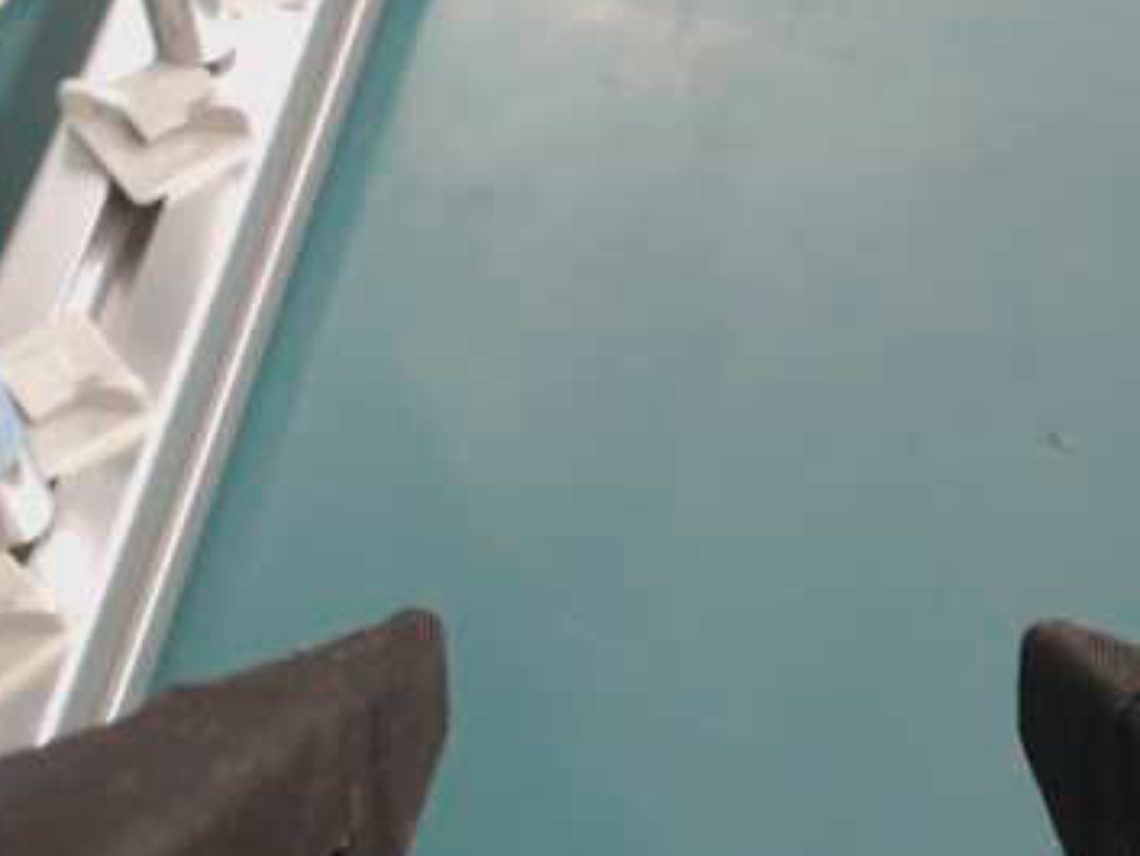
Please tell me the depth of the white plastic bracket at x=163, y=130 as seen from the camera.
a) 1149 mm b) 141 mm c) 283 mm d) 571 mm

c)

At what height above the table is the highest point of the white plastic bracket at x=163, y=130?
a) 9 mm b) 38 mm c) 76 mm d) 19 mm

b)

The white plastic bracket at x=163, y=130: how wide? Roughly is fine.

19 mm.

